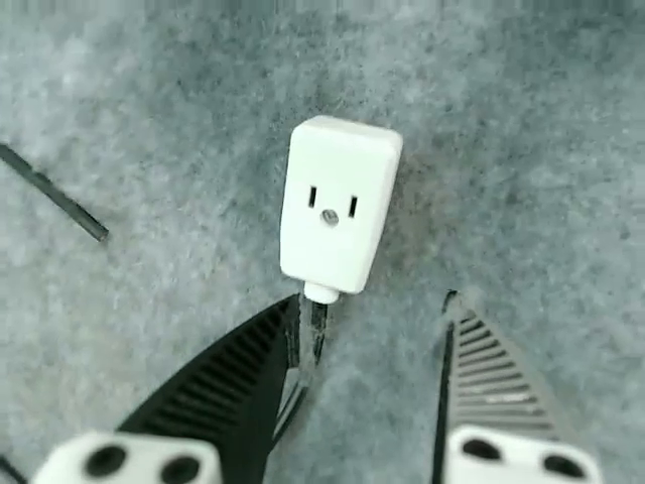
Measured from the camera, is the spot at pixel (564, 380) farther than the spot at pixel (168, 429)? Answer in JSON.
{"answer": true}
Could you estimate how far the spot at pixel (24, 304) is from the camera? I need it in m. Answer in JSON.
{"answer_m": 0.190}
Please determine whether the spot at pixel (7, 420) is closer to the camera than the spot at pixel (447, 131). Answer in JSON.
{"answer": false}
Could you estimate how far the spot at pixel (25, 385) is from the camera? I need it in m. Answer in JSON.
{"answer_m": 0.200}
